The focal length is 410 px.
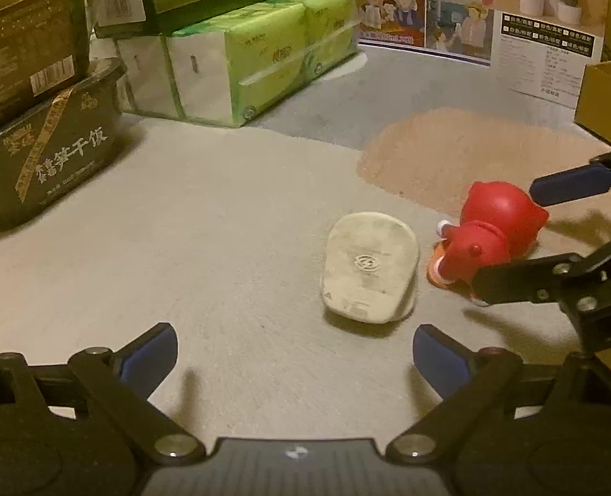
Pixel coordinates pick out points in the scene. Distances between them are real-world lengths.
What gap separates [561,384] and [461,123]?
12.29 inches

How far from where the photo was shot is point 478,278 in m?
0.172

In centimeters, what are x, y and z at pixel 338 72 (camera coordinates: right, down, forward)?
(3.9, -20.6, 44.8)

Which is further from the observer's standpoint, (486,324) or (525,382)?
(486,324)

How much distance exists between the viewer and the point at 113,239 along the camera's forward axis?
0.829 ft

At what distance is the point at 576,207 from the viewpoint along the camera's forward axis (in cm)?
24.3

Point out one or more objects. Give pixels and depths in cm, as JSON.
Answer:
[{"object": "red toy", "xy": [493, 233], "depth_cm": 18.7}, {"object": "cream plug adapter", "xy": [370, 274], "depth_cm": 17.9}, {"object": "white product box", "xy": [553, 21], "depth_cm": 32.0}]

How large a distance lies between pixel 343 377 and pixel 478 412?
0.107m

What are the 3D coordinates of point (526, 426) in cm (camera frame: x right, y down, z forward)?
(4.0, 3.2, 6.0)

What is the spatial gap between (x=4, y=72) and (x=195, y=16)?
188 millimetres

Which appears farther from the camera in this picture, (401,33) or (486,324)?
(401,33)

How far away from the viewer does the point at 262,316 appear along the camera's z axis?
7.87 inches

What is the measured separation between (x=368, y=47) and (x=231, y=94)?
286 mm

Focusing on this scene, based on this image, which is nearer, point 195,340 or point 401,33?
point 195,340

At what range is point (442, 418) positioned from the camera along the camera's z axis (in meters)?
0.068

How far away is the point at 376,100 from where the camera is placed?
0.381 m

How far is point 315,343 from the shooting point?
18.7 cm

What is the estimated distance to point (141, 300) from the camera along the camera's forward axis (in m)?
0.211
